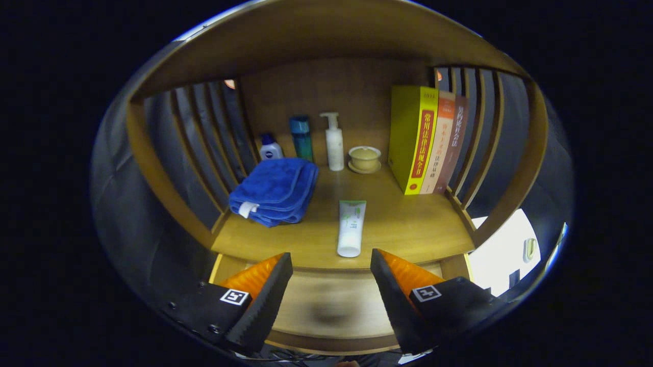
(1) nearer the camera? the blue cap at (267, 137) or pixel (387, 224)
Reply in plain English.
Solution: Between the blue cap at (267, 137) and pixel (387, 224), the one that comes first in depth is pixel (387, 224).
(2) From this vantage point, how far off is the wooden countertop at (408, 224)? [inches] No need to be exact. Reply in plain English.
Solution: The camera sees the wooden countertop at (408, 224) at a depth of 12 inches.
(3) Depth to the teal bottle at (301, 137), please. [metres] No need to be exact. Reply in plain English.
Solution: From the viewpoint of this photo, the teal bottle at (301, 137) is 0.40 metres away.
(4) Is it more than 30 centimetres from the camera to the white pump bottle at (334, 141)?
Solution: yep
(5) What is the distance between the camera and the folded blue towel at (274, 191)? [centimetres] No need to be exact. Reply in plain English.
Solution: The depth of the folded blue towel at (274, 191) is 31 centimetres.
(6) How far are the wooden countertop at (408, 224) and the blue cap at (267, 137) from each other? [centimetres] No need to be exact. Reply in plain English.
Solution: The vector from the wooden countertop at (408, 224) to the blue cap at (267, 137) has a length of 42 centimetres.
